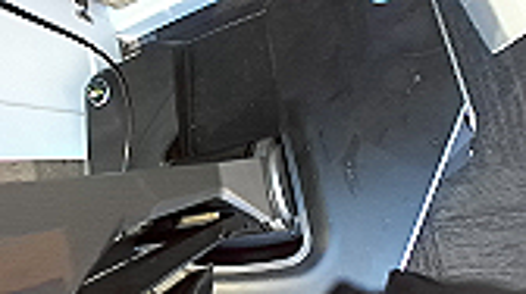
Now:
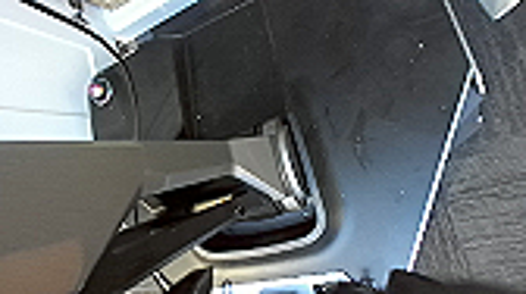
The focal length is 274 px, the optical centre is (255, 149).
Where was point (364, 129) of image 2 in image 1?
[356, 155]
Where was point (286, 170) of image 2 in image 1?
[274, 189]
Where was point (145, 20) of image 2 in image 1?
[148, 22]
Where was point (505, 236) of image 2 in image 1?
[487, 266]
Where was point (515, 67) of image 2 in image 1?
[510, 101]
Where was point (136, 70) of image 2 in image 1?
[134, 74]
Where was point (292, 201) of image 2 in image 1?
[280, 224]
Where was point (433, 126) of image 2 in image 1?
[424, 158]
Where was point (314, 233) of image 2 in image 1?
[299, 254]
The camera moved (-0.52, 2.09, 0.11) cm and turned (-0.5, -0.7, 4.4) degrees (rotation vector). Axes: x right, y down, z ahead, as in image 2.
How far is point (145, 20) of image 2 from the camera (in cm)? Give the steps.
Match in image 1: (148, 22)
Lens distortion: small
With the camera's turn undone = (148, 22) rotated by (0.5, 0.7, -4.4) degrees = (142, 28)
Shift in y = 28 - 20 = 8 px, too small to triangulate
Depth: about 78.6 cm
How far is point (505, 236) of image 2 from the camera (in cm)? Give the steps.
Match in image 1: (487, 266)
Lens distortion: small
With the camera's turn undone = (487, 266) rotated by (0.5, 0.7, -4.4) degrees = (500, 246)
Shift in y = 246 - 236 = 10 px
Pixels from centre = 246 - 149 = 97 px
Depth = (focal length * move down - pixels from centre * move ahead) / shift = (274 * 2.09 - 97 * 0.11) / 10 = (572.66 - 10.67) / 10 = 561.99 / 10 = 56.2 cm
